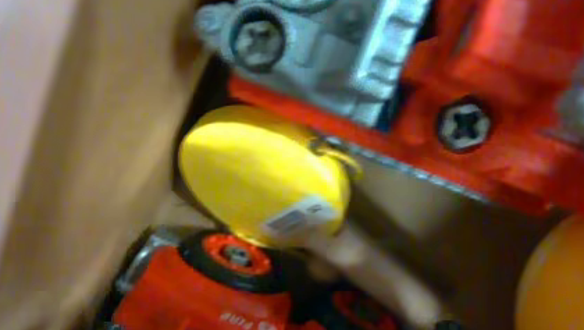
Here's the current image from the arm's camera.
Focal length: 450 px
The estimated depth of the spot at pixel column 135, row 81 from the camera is 82 millimeters.
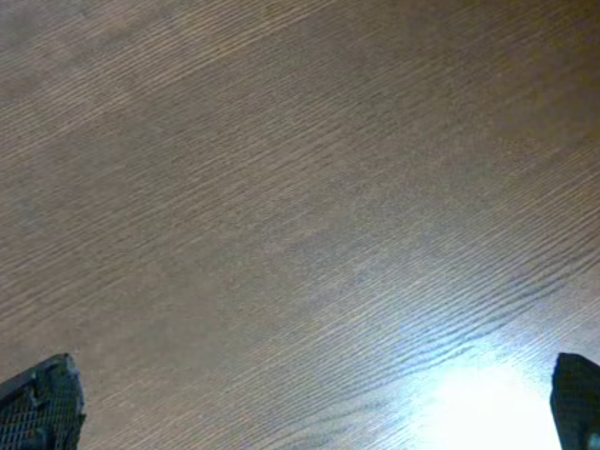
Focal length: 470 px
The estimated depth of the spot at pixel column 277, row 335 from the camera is 323 millimeters.
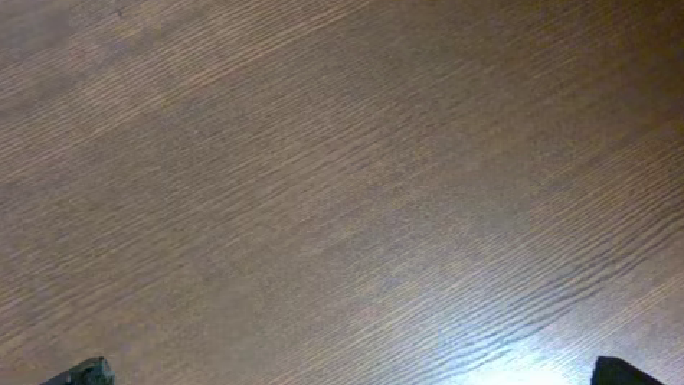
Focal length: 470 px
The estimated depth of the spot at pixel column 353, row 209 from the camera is 328 millimeters.
